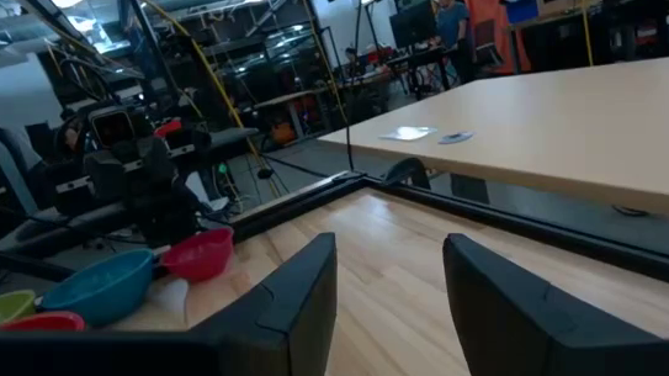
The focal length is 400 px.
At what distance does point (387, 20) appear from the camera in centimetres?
463.4

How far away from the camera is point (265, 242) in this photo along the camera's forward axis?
702 millimetres

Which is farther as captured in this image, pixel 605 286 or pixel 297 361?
pixel 605 286

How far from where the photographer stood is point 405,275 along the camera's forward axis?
46.5cm

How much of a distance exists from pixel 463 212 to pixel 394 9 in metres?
4.603

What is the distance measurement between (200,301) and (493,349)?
54.3 cm

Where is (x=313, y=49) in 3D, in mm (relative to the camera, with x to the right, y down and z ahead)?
(-265, -1758, 5066)

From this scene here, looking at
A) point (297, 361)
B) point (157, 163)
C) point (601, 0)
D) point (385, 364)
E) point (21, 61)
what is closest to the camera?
point (297, 361)

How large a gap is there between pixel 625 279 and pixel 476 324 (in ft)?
1.156

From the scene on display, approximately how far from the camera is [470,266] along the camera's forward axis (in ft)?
0.285

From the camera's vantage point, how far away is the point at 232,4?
16.275 feet

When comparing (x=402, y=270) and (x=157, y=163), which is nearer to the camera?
(x=402, y=270)

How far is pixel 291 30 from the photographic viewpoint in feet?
16.609

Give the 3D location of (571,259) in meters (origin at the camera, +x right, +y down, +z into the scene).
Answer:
(0.241, 0.073, 0.397)

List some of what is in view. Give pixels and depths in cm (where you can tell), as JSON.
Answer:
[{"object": "small pink bowl", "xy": [198, 253], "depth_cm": 66.7}, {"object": "blue bowl", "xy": [104, 282]}]

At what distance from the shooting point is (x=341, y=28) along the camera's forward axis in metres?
5.065

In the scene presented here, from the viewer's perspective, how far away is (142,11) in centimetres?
104.1

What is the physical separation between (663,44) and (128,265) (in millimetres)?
2667
